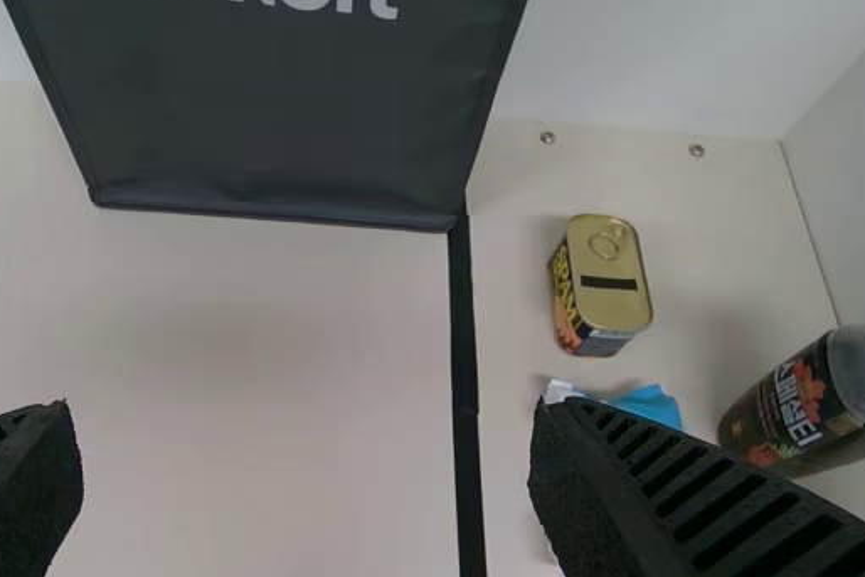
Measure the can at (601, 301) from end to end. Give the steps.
True size: about 10.8 cm
Edge pixels: (593, 216), (607, 355)
Size in the image = sqrt((607 - 593)^2 + (355 - 216)^2) = 140 px
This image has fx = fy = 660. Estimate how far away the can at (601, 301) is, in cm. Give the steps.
Distance from the camera = focal length * true size / size in the image = 660 * 10.8 / 140 = 50.9 cm
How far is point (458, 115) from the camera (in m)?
0.439
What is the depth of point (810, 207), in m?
0.571
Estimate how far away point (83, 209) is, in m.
0.523
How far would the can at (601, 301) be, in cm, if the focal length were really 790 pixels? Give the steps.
Distance from the camera = focal length * true size / size in the image = 790 * 10.8 / 140 = 60.9 cm
